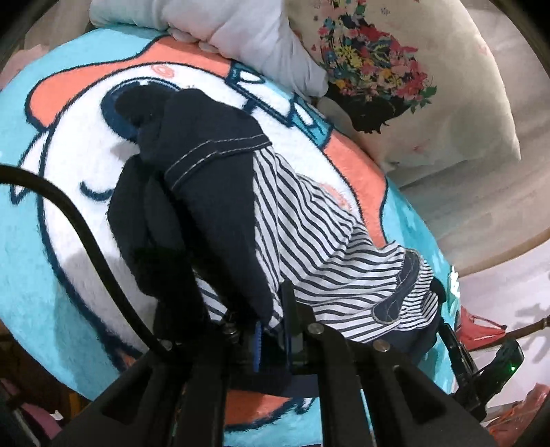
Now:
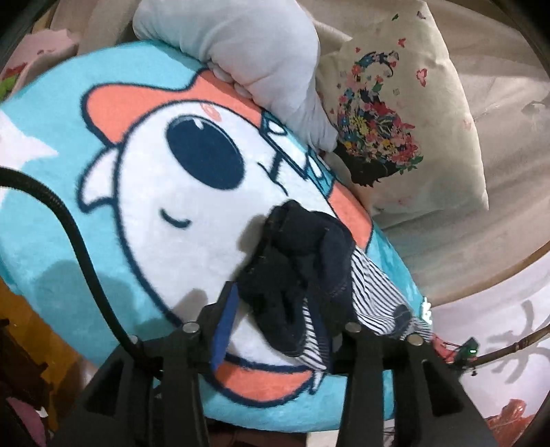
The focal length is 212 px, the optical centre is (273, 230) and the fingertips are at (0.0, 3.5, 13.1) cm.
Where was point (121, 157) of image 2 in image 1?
[51, 138]
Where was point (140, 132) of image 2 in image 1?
[73, 107]
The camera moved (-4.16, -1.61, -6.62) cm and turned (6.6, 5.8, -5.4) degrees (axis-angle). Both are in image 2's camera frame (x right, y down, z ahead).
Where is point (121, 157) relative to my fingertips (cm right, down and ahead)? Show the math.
Match in image 1: (51, 138)
Lens distortion: too large to triangulate
Depth by eye ≈ 13.6 cm
Right of the camera ≈ -12.8 cm
Down from the camera ≈ -6.1 cm
Offset = (right, down, depth) − fingertips = (-12.8, -6.1, 13.6) − (0.0, 3.5, 13.1) = (-12.8, -9.6, 0.5) cm
Between the fingers? no
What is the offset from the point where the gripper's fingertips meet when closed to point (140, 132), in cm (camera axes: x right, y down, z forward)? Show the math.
Match in image 1: (73, 107)
Lens distortion: too large to triangulate
Depth by eye ≈ 15.4 cm
Right of the camera ≈ -12.6 cm
Down from the camera ≈ -9.3 cm
Offset = (right, down, depth) − fingertips = (-12.6, -9.3, 15.4) − (0.0, 3.5, 13.1) = (-12.6, -12.8, 2.3) cm
Between the fingers? no
